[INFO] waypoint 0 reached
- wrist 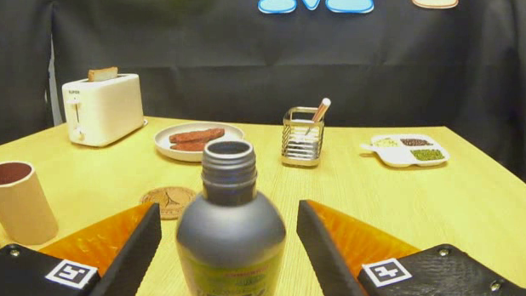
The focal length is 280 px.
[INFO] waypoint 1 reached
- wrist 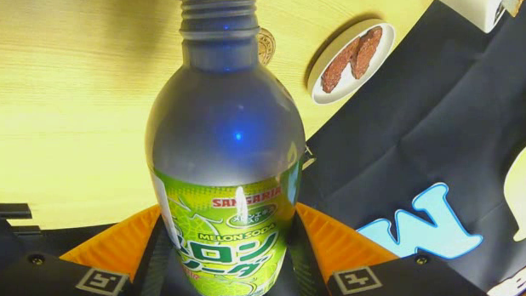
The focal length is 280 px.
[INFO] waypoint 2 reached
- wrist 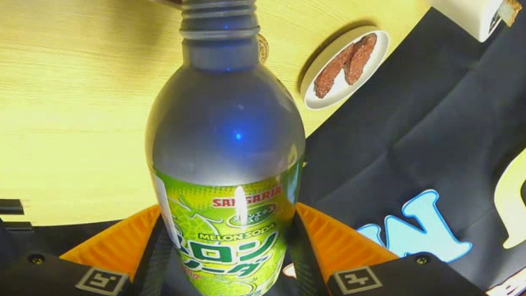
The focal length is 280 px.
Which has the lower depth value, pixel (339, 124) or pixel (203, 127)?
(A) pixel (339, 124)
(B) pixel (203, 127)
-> (B) pixel (203, 127)
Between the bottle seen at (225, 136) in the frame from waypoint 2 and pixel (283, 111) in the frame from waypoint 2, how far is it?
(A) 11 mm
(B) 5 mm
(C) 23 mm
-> (C) 23 mm
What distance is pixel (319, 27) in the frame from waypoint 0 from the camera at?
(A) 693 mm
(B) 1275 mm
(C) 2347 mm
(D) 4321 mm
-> (A) 693 mm
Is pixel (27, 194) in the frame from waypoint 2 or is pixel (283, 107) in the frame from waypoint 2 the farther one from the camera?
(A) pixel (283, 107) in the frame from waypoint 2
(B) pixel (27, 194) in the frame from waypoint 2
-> (B) pixel (27, 194) in the frame from waypoint 2
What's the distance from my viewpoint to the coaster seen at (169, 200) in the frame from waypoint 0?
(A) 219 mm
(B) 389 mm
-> (B) 389 mm
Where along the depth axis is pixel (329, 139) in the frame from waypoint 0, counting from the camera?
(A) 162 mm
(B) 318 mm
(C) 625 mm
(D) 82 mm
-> (C) 625 mm
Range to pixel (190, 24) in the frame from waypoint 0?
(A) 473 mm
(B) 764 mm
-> (B) 764 mm
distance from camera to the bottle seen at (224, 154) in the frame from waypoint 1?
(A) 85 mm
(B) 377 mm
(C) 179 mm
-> (A) 85 mm
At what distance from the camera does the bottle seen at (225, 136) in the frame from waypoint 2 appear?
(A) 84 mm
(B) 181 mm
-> (A) 84 mm
